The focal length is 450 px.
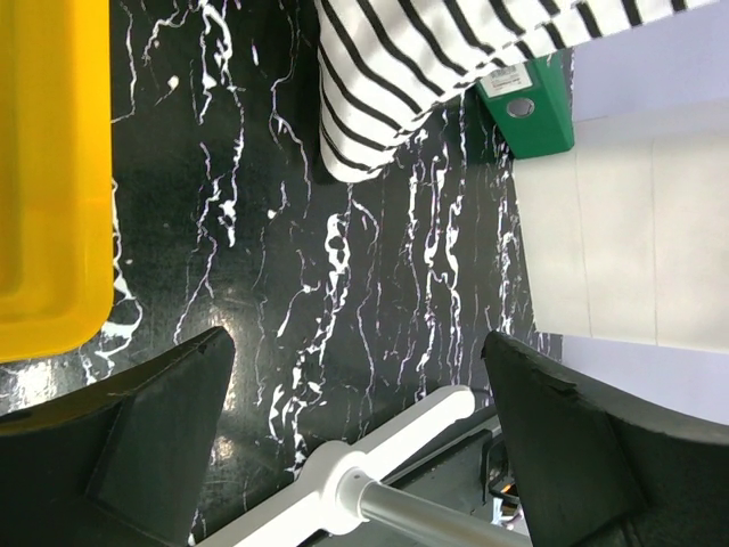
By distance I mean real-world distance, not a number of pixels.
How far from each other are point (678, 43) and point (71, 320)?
37.44 inches

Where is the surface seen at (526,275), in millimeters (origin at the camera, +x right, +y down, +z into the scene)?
(225, -4, 621)

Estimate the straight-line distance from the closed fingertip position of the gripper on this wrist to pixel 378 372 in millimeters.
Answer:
233

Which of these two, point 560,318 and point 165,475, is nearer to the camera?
point 165,475

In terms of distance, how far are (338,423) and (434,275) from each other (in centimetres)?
17.2

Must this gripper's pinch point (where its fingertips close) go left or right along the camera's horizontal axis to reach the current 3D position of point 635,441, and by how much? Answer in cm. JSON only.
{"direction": "right", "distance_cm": 4.4}

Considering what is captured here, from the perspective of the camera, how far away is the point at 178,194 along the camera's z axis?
0.234 m

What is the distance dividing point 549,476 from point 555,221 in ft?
1.711

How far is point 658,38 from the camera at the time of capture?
754 mm

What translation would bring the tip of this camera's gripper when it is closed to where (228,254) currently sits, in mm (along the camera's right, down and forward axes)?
(-78, -33, 109)

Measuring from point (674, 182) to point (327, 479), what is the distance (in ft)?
1.498

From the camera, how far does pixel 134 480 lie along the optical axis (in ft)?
0.272

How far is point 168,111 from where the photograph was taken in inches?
8.94

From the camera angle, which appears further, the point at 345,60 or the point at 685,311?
the point at 685,311

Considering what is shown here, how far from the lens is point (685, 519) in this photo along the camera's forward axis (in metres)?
0.061

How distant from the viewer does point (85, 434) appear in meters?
0.067

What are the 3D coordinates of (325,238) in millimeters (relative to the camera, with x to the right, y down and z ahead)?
(-29, -28, 319)

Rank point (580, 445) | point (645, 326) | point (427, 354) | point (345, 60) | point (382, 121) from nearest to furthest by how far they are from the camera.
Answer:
point (580, 445), point (345, 60), point (382, 121), point (427, 354), point (645, 326)

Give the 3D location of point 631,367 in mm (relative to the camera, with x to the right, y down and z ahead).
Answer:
(478, 161, 792)

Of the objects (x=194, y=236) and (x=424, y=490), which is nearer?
(x=194, y=236)

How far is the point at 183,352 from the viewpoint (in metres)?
0.113

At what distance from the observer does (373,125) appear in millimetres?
255

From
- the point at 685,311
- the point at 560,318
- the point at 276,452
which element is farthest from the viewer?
the point at 560,318

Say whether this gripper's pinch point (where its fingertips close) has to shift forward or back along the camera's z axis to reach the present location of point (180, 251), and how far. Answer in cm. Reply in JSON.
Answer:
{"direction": "forward", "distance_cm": 8.7}

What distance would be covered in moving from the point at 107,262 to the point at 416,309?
0.968ft

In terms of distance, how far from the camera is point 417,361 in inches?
16.45

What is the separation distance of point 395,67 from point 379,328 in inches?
8.34
